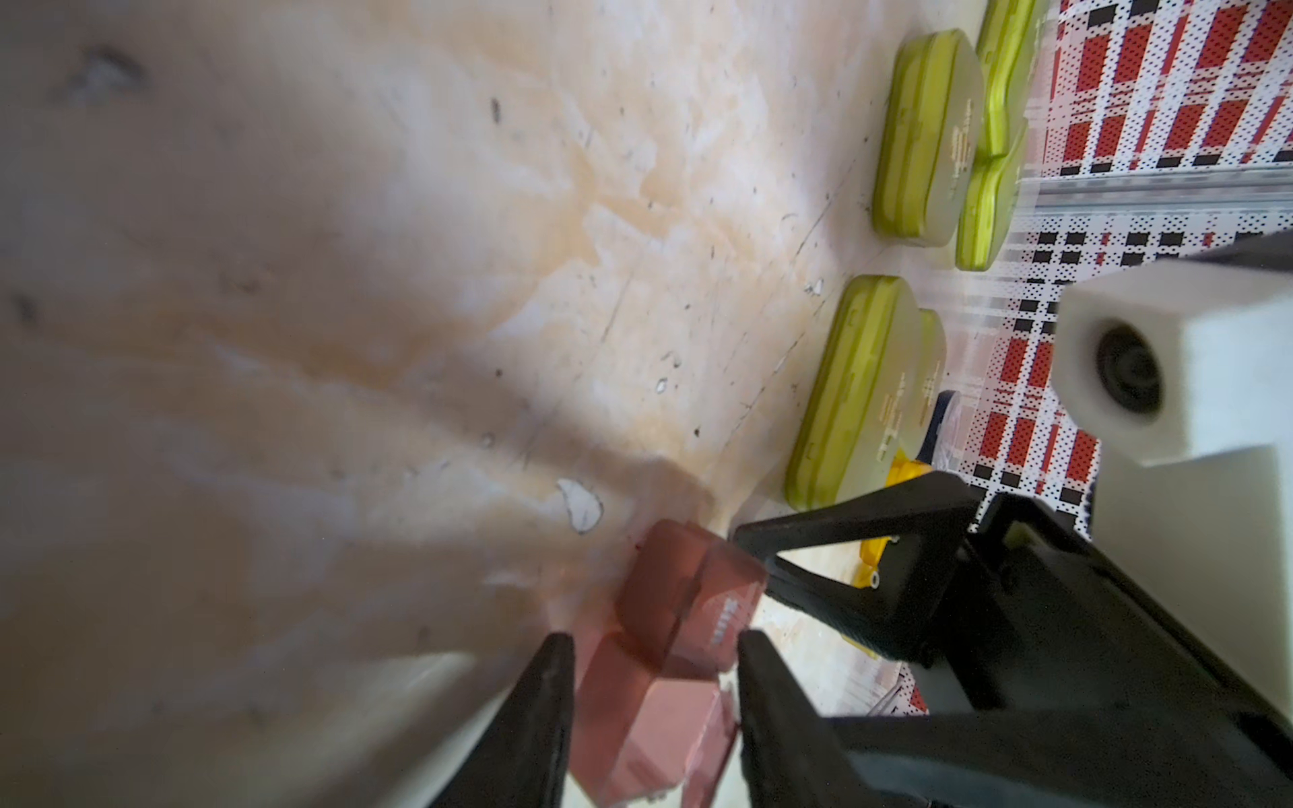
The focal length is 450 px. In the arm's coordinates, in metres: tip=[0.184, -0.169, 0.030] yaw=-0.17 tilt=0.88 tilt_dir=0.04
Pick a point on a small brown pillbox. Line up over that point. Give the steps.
Small brown pillbox: pixel (677, 607)
Where the gripper would land: (587, 607)
Error right in the image ≈ 0.012 m
Error up in the image ≈ 0.002 m
Image right, in the arm's axes = (cos(yaw), sin(yaw)) = (cos(-0.17), sin(-0.17)) = (0.986, -0.169)
Image up, in the arm's axes = (-sin(yaw), cos(yaw)) = (0.169, 0.986)
Move = error right × image right + error up × image up = 0.012 × (0.986, -0.169) + 0.002 × (0.169, 0.986) = (0.012, 0.000) m
Goal = tip + move = (0.184, -0.169) + (0.012, 0.000) = (0.196, -0.169) m
Length of the move = √(0.012² + 0.000²) = 0.012 m
Lined up before the move (within 0.02 m)? 0.012 < 0.02, so yes
